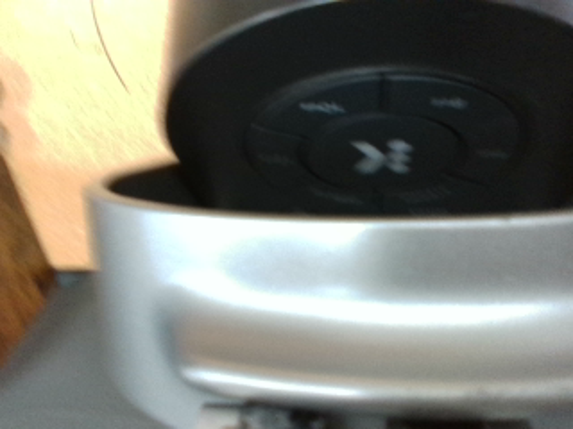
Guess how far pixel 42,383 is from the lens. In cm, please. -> 48.1 centimetres
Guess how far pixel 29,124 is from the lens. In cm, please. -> 53.0 centimetres
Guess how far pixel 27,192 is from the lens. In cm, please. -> 57.1 centimetres
